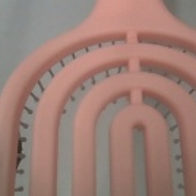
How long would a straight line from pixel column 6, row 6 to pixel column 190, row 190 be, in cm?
approx 19.3 cm
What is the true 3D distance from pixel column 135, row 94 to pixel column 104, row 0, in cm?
approx 3.1 cm
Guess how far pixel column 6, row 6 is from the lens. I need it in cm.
Maybe 22.0 cm.
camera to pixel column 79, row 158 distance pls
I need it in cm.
The depth is 6.7 cm.
